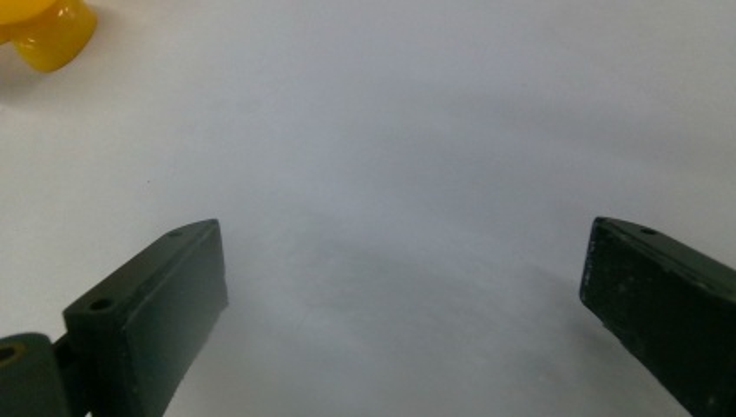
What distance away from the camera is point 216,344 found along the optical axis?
11.9 centimetres

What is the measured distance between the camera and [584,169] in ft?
0.417

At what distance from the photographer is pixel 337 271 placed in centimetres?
12.4

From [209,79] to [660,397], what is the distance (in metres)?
0.202

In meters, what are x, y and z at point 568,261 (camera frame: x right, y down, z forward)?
(0.061, 0.016, 0.114)

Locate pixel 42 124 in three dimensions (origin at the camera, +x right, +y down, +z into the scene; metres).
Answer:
(-0.157, -0.041, 0.181)

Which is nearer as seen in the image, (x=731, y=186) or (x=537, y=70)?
(x=731, y=186)

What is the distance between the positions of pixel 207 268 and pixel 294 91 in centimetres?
10.2

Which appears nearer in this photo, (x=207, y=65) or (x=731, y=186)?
(x=731, y=186)

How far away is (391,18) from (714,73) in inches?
5.04

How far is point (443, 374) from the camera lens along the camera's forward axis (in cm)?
10.6

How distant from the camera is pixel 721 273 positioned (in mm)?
65

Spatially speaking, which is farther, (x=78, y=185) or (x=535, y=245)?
(x=78, y=185)

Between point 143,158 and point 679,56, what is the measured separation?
21.8 centimetres

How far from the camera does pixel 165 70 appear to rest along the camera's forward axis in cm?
18.5

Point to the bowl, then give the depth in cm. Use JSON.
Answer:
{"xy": [44, 30], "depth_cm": 19.1}

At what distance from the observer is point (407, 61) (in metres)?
0.162

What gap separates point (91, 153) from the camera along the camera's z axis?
0.167 meters
